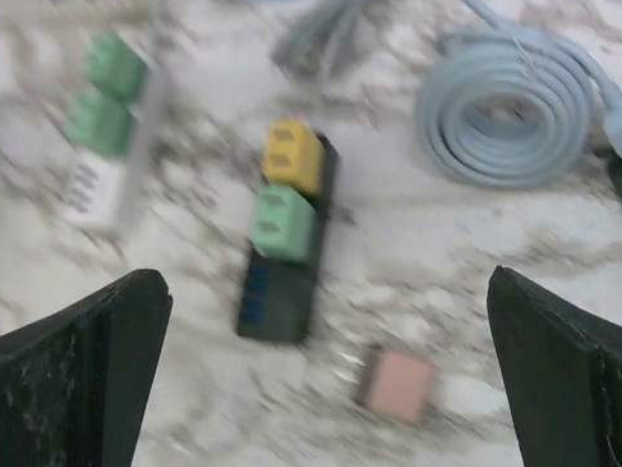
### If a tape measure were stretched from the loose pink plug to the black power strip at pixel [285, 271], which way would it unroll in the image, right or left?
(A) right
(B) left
(B) left

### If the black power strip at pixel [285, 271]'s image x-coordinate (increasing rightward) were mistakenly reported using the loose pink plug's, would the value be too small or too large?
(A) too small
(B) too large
(B) too large

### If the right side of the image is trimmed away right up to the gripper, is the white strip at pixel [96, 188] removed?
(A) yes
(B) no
(B) no

